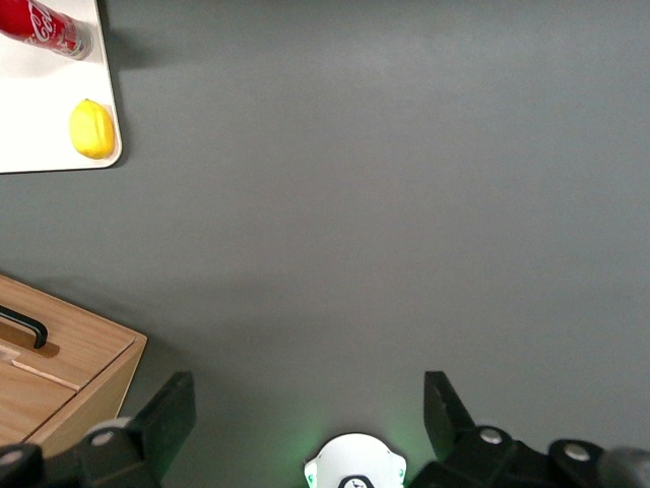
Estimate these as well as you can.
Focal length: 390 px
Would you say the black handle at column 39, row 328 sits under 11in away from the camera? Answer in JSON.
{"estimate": false}
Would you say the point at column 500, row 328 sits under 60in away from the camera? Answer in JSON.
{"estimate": true}
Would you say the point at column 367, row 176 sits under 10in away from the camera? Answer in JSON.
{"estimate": false}
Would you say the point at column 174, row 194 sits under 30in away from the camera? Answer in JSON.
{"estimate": true}
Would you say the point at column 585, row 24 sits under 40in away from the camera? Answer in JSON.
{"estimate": true}
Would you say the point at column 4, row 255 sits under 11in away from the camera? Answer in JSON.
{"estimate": false}
